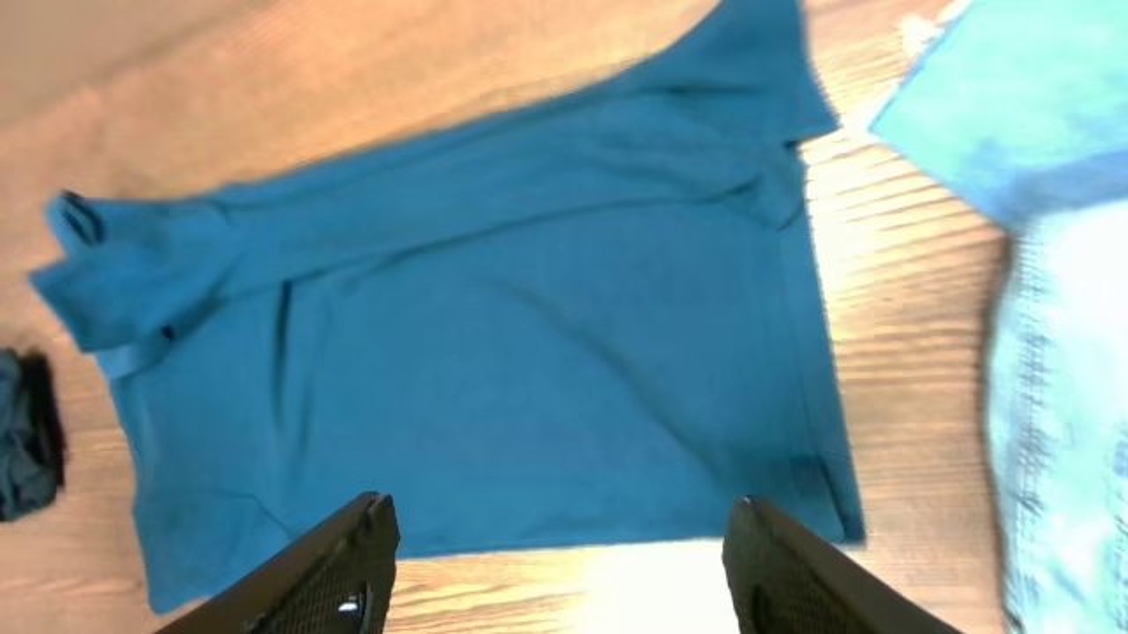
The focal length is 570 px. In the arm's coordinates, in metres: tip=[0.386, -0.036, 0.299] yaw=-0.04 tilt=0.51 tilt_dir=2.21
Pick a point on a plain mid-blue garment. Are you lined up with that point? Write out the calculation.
Plain mid-blue garment: pixel (480, 323)
Where the gripper would land: (713, 348)
Offset right in the picture: about -0.178 m
Offset up in the picture: about 0.013 m
Picture right, in the arm's axes = (cos(yaw), sin(yaw)) = (cos(-0.04), sin(-0.04)) = (0.999, -0.040)
Picture up, in the arm's axes = (-sin(yaw), cos(yaw)) = (0.040, 0.999)
Move = offset right * picture right + offset up * picture up = -0.178 * (0.999, -0.040) + 0.013 * (0.040, 0.999) = (-0.177, 0.020) m
Goal = tip + move = (0.386, -0.036) + (-0.177, 0.020) = (0.209, -0.016) m
Length of the move = sqrt((-0.177)^2 + 0.020^2) = 0.178 m
Lined up (within 0.02 m)? 0.178 >= 0.02, so no
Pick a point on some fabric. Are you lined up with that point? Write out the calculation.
Fabric: pixel (1005, 113)
Where the gripper would land: (713, 348)
Offset right in the picture: about 0.160 m
Offset up in the picture: about 0.142 m
Picture right, in the arm's axes = (cos(yaw), sin(yaw)) = (cos(-0.04), sin(-0.04)) = (0.999, -0.040)
Picture up, in the arm's axes = (-sin(yaw), cos(yaw)) = (0.040, 0.999)
Move = offset right * picture right + offset up * picture up = 0.160 * (0.999, -0.040) + 0.142 * (0.040, 0.999) = (0.166, 0.135) m
Goal = tip + move = (0.386, -0.036) + (0.166, 0.135) = (0.552, 0.099) m
Length of the move = sqrt(0.166^2 + 0.135^2) = 0.214 m
Lined up (within 0.02 m)? 0.214 >= 0.02, so no
